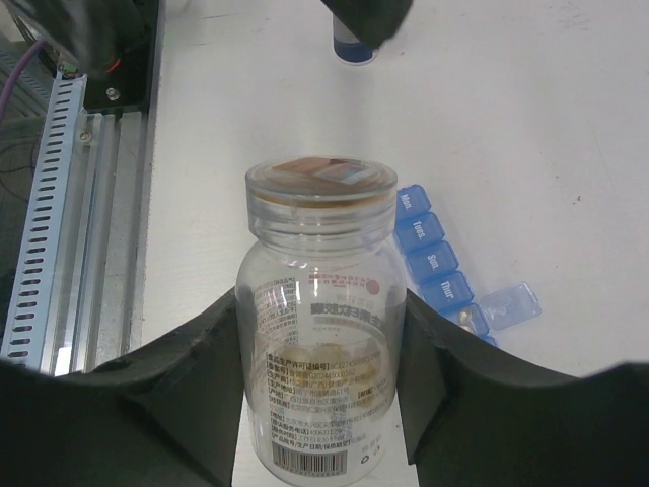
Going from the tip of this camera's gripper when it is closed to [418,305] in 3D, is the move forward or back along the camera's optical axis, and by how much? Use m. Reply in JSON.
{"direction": "back", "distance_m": 0.031}

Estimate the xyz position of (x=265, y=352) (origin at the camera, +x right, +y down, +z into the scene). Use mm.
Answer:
(-16, 29, 106)

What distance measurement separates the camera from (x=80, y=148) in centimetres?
41.5

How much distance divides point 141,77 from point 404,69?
28.9 centimetres

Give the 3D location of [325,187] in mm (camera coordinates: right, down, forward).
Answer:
(0, -14, 93)

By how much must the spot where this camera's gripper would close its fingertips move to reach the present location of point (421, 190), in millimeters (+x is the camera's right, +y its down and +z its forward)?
(86, -67, 199)

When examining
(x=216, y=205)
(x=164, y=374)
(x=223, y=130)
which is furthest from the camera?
(x=223, y=130)

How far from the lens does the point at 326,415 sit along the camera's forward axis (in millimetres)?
107

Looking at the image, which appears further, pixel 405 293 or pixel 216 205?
pixel 216 205

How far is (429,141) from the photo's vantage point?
1.298 ft

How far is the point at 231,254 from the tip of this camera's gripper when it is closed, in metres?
0.232

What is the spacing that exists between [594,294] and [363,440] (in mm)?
313

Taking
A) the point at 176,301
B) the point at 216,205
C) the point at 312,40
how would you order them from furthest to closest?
the point at 312,40, the point at 216,205, the point at 176,301

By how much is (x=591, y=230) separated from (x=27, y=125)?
60.4 cm

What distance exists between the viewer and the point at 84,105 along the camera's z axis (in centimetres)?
42.4

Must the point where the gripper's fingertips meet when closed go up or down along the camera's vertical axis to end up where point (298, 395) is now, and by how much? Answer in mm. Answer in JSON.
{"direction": "down", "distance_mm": 22}

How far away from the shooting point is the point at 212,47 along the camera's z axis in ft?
1.475

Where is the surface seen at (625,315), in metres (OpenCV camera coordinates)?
(0.253, 0.058, 0.330)

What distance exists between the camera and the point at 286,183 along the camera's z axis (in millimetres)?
95

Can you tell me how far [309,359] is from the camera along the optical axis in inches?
3.99

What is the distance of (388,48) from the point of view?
1.437 feet

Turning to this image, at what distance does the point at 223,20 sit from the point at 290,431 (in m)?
0.488

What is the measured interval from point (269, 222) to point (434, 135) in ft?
1.131

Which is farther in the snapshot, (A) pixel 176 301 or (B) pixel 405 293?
(A) pixel 176 301

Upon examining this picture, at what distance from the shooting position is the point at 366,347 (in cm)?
10.4

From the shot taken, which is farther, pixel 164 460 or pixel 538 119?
pixel 538 119

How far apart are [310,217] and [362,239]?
1.4cm
